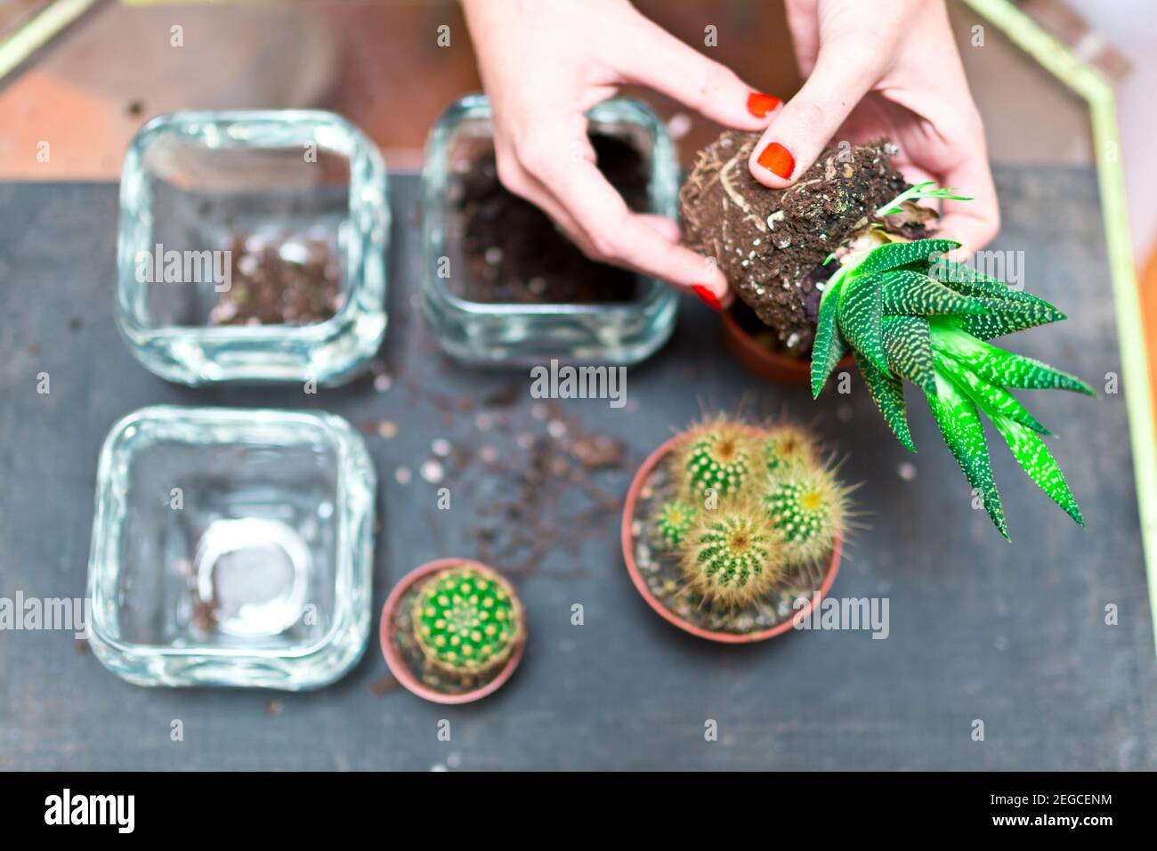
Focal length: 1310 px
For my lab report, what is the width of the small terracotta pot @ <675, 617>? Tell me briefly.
Roughly 0.082m.

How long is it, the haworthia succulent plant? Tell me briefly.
About 0.111m, I think.

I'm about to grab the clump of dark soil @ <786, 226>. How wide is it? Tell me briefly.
Best guess: 0.077m.

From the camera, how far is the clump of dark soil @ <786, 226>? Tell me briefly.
The clump of dark soil @ <786, 226> sits about 0.444m away.

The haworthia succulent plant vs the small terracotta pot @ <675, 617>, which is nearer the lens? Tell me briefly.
Going with the haworthia succulent plant.

